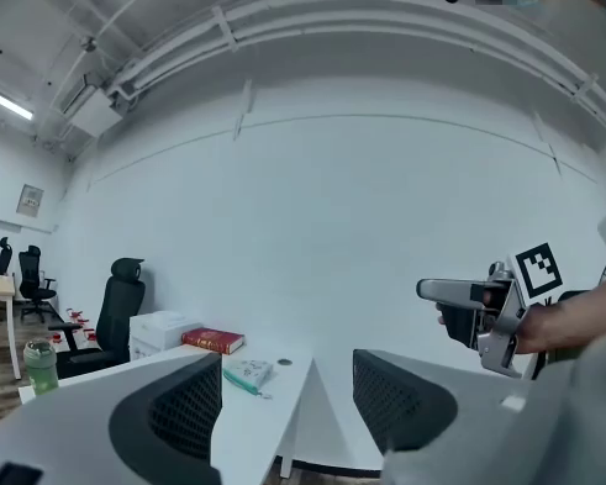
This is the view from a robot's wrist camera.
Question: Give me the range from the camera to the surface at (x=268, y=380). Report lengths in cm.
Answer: Roughly 55.5 centimetres.

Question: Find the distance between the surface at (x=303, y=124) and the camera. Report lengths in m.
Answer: Maybe 1.119 metres.

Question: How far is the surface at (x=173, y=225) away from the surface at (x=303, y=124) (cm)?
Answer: It comes to 111.3 centimetres.

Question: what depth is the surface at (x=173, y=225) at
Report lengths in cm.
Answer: 115.5 centimetres.

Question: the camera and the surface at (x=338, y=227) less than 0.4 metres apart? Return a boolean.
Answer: false

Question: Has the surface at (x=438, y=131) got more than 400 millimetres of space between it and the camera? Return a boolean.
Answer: true

